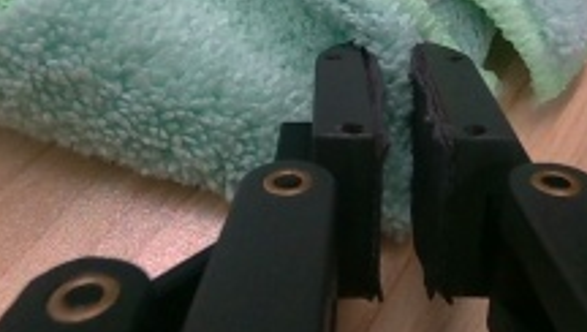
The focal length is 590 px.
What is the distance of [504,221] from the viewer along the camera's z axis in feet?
0.23

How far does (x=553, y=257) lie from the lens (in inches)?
2.35

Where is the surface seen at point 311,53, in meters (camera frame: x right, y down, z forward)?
(0.003, -0.019, 0.100)

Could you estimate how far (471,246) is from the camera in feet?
0.26

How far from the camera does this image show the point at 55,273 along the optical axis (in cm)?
6.6

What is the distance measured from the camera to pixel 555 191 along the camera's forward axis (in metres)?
0.07

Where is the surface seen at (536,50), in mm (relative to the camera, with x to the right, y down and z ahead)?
(43, -20, 99)

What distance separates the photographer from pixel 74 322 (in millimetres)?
60

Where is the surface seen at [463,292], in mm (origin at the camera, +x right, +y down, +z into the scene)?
(24, 18, 83)

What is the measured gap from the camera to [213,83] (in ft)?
0.31

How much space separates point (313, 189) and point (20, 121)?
0.06 m

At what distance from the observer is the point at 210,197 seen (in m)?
0.10

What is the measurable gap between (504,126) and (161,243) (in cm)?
6.1

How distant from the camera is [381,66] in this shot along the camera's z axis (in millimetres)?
96

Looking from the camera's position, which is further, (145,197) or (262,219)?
(145,197)

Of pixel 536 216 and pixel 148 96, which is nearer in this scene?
pixel 536 216

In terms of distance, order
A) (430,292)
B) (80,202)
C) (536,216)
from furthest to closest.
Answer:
(80,202) → (430,292) → (536,216)

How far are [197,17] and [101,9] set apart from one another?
0.01 meters

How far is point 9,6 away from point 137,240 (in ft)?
0.14

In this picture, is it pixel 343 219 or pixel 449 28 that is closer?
pixel 343 219

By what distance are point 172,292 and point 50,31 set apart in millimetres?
44

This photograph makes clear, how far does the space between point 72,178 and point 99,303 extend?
0.05 meters

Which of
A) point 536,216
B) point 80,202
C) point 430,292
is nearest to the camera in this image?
point 536,216
